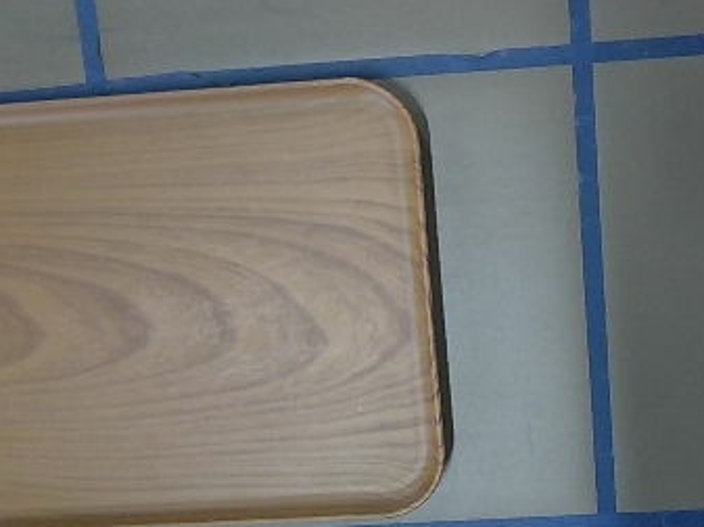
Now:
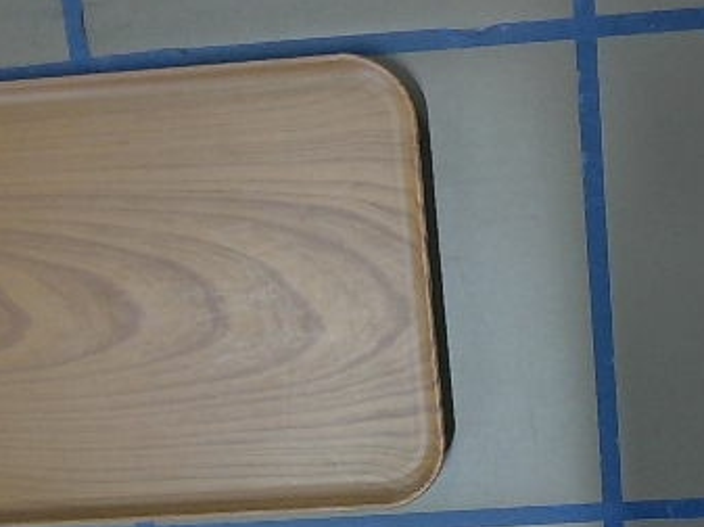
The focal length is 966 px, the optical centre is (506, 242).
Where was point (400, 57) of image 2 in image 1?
[403, 81]
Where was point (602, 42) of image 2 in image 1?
[598, 67]
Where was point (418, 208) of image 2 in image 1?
[420, 226]
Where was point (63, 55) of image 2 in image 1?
[79, 78]
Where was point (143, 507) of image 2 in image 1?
[150, 515]
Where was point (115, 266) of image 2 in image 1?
[127, 281]
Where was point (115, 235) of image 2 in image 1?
[127, 251]
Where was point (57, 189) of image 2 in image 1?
[71, 206]
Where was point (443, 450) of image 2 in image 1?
[443, 461]
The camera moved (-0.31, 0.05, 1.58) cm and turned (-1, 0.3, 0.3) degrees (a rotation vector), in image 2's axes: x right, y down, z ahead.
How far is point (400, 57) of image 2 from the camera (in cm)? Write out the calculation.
In image 1: (403, 81)
Lens distortion: small
With the camera's turn undone = (403, 81) rotated by (1, -0.3, -0.3) degrees = (397, 64)
Shift in y = 64 - 57 = 7 px, too small to triangulate
Depth ≈ 45.9 cm
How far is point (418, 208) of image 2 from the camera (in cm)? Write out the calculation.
In image 1: (420, 226)
Lens distortion: small
With the camera's turn undone = (420, 226) rotated by (1, -0.3, -0.3) degrees = (415, 210)
Shift in x = 415 - 418 = -3 px, too small to triangulate
Depth ≈ 46.8 cm
